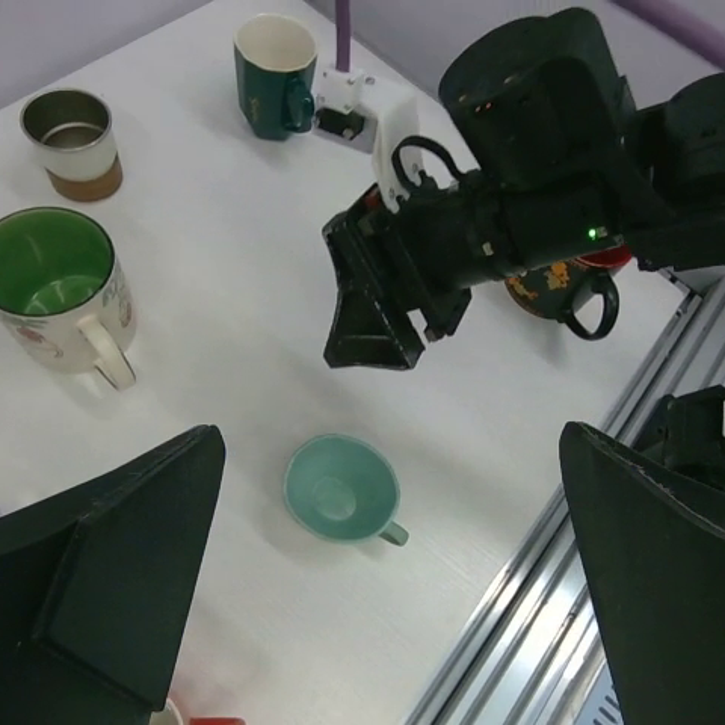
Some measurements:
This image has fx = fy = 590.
Question: how wide would u say the beige cup at column 67, row 121 is
No need to be exact.
Answer: about 8 cm

Question: Which object has the greater depth, the teal mug at column 342, row 491 or the dark mug at column 553, row 293?
Answer: the dark mug

